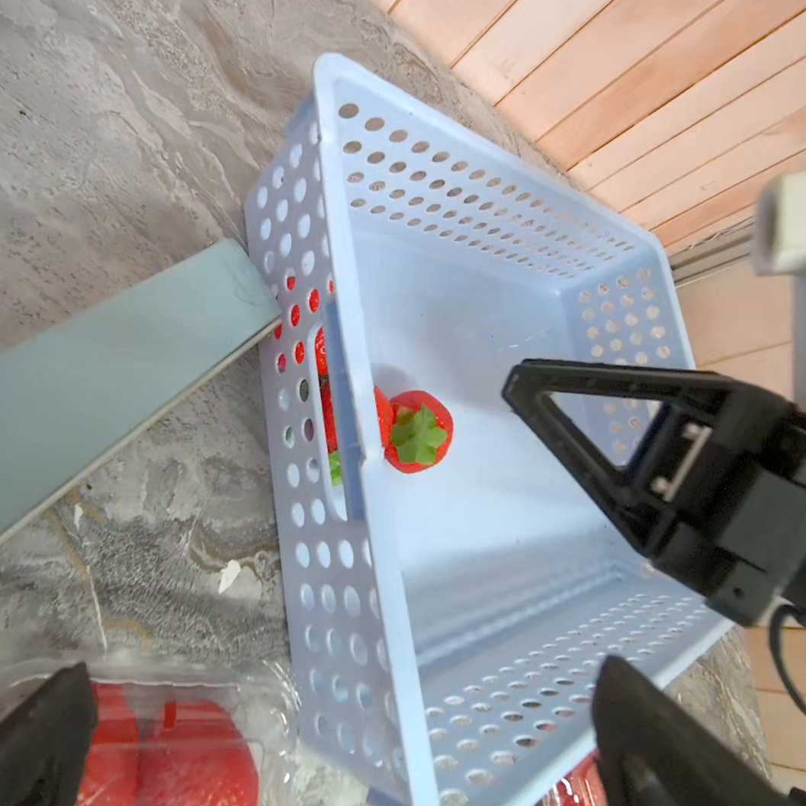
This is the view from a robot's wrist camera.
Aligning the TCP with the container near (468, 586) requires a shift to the right.
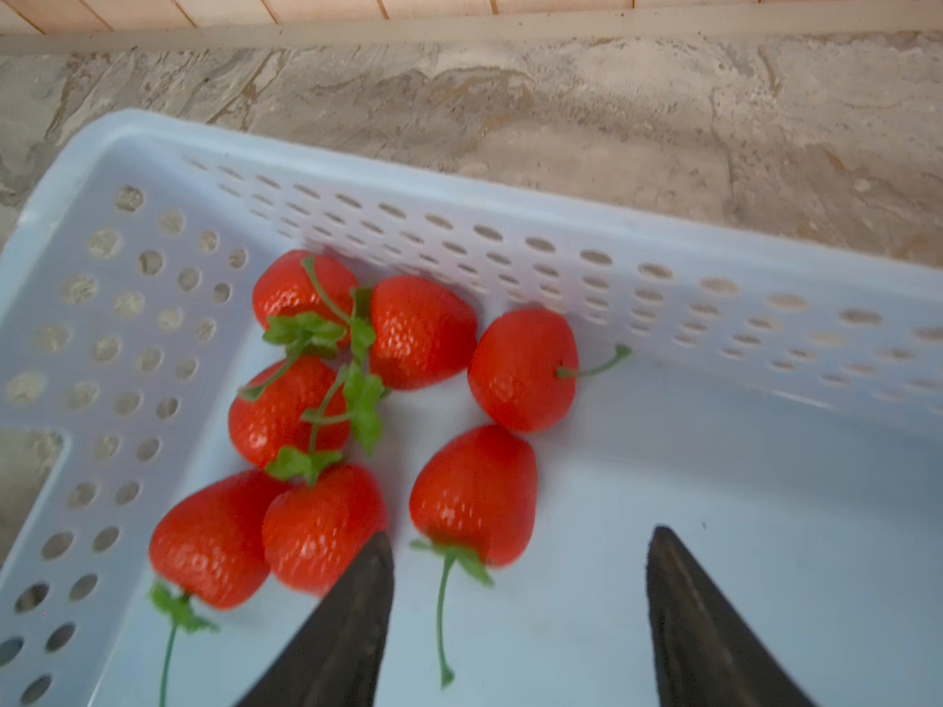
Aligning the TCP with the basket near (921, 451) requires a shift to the right.
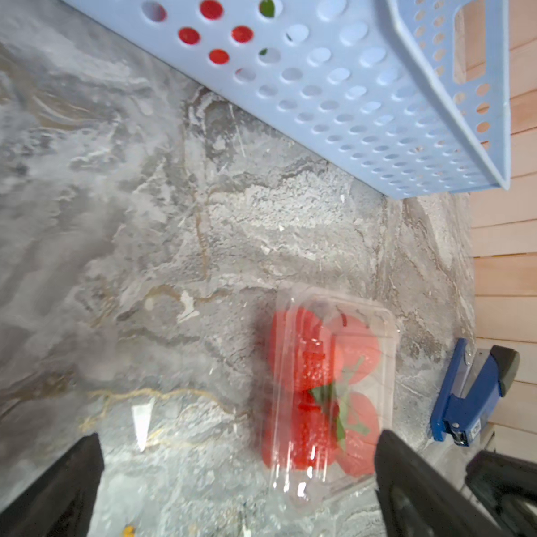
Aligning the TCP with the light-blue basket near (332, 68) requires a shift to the right.
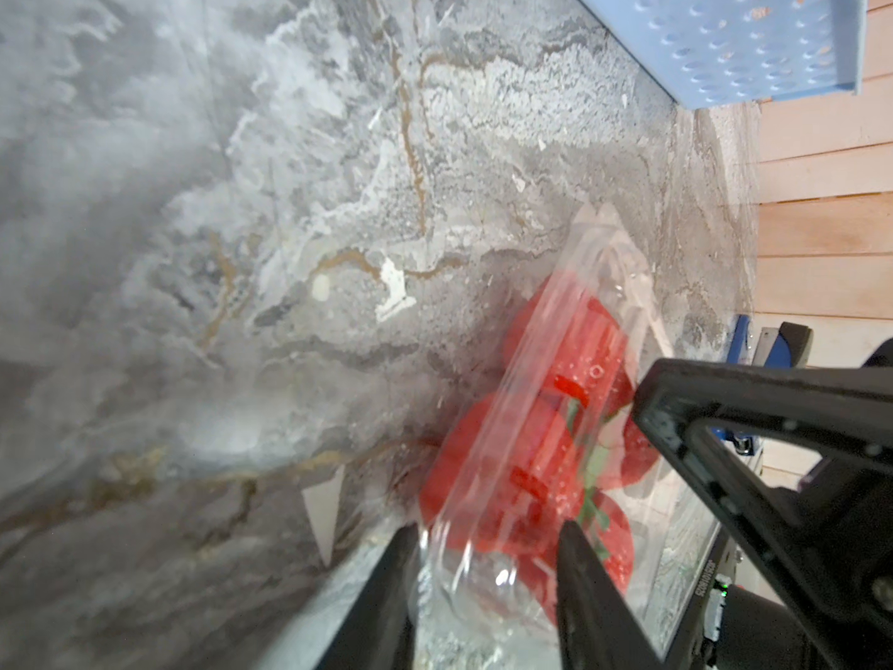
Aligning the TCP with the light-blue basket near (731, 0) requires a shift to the right.
